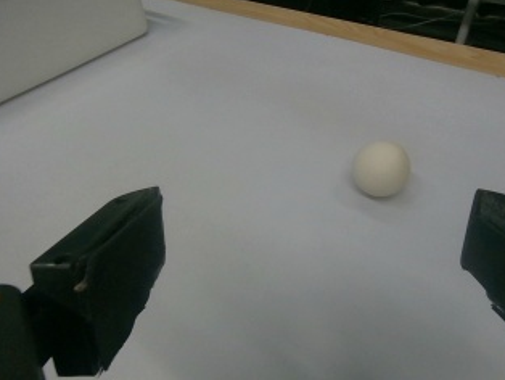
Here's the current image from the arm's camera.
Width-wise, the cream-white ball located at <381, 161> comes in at 37 millimetres.
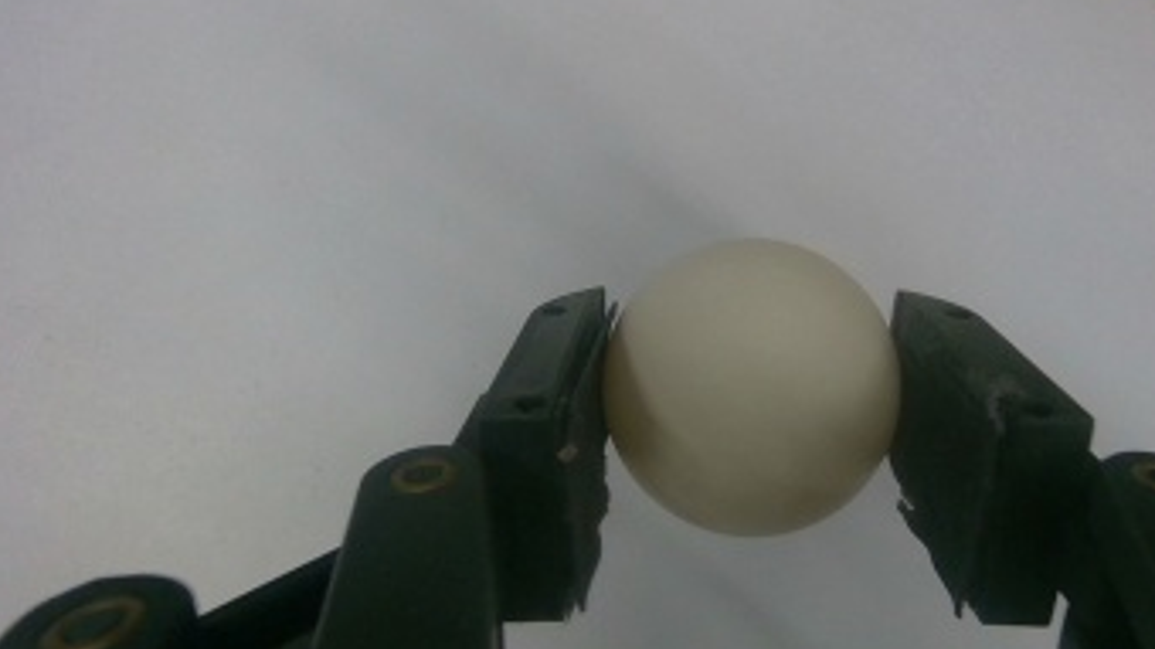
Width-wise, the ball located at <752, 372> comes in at 36 millimetres.
